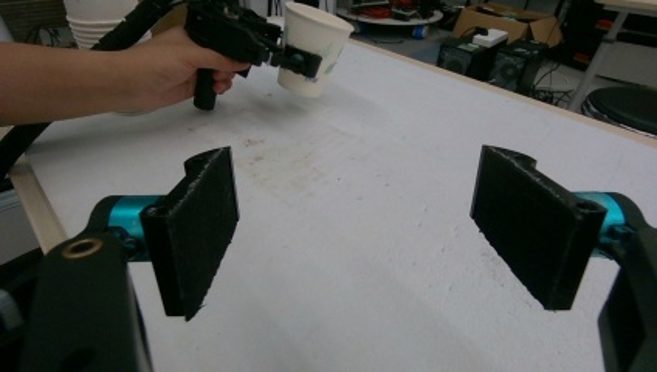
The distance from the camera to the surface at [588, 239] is 0.071 m.
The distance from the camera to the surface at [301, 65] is 0.341 m.
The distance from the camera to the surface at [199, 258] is 0.082 m.
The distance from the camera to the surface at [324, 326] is 0.203 m.
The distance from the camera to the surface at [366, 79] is 0.493 m.
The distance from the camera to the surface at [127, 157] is 0.327 m.
